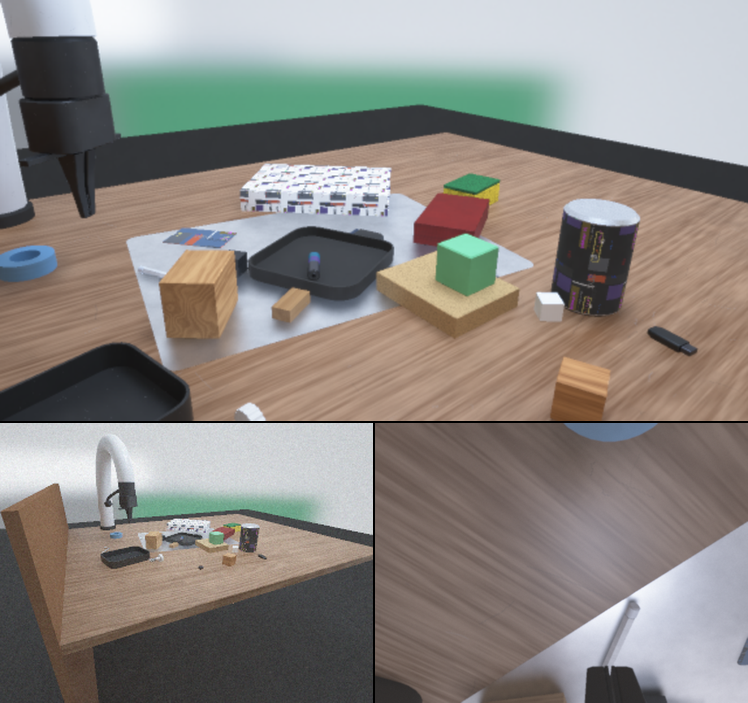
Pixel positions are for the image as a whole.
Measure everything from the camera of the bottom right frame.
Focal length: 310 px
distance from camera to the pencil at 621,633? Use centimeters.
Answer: approx. 20.8 centimeters
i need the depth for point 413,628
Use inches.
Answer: approx. 8.5 inches
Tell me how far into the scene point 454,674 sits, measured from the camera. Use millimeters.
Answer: approx. 242 millimeters
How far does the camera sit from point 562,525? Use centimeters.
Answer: approx. 17.3 centimeters
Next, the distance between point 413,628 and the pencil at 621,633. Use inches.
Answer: approx. 5.6 inches
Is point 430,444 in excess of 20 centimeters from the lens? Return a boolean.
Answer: false
